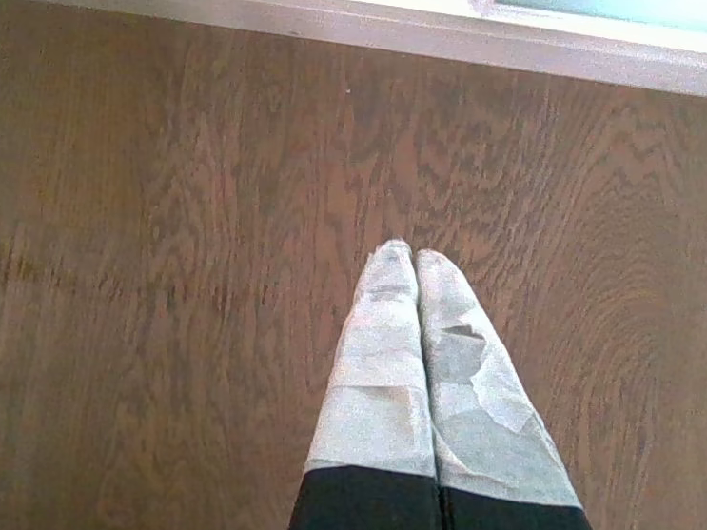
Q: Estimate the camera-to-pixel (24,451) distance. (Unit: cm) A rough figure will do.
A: 57 cm
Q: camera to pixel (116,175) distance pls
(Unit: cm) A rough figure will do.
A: 60 cm
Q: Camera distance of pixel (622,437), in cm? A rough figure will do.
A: 58 cm
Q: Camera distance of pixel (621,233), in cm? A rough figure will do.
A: 60 cm
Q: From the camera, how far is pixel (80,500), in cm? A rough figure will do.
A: 57 cm
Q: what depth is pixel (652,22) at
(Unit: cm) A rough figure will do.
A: 52 cm
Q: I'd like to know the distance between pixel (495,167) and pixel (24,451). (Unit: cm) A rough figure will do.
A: 53 cm
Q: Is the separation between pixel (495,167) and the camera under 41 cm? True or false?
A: false
